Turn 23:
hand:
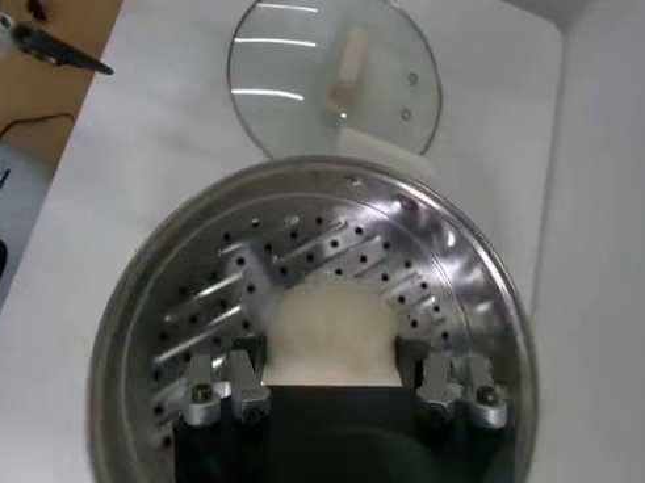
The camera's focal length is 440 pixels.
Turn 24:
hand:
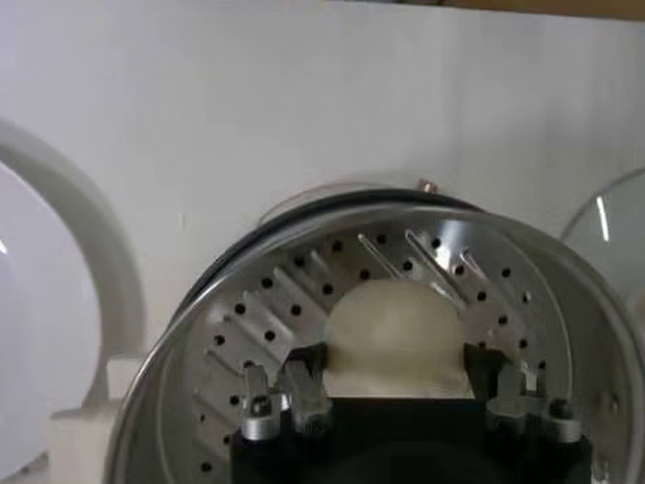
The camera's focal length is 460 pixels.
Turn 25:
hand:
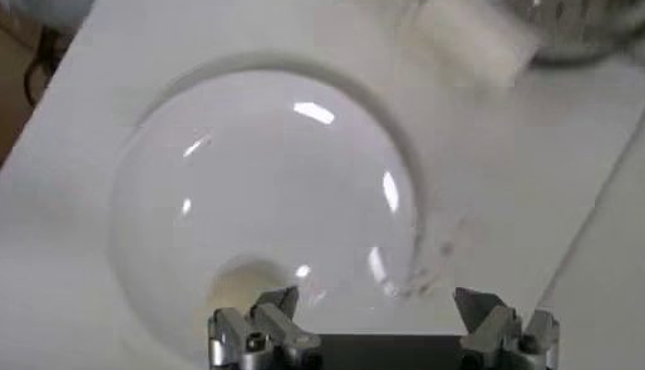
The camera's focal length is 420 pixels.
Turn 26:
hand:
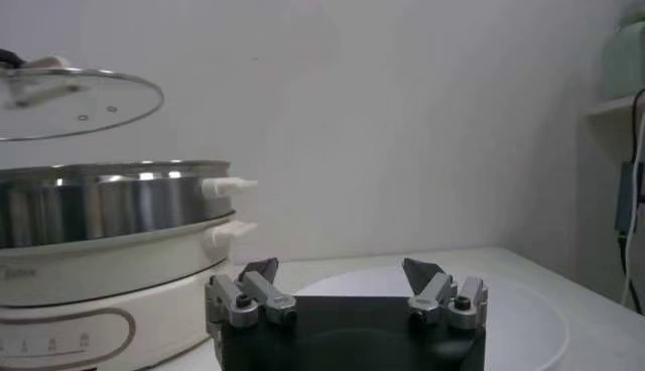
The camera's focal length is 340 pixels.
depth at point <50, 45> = 766 millimeters
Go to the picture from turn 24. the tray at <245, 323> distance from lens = 279 millimeters
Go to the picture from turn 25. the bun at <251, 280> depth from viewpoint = 460 millimeters
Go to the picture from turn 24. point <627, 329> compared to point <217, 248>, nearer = Point <627, 329>
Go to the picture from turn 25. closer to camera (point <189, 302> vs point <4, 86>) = Point <189, 302>
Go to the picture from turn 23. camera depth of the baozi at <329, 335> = 233 millimeters
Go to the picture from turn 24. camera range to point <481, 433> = 143 millimeters
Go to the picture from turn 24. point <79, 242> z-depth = 410 millimeters
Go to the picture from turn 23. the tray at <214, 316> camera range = 327 millimeters
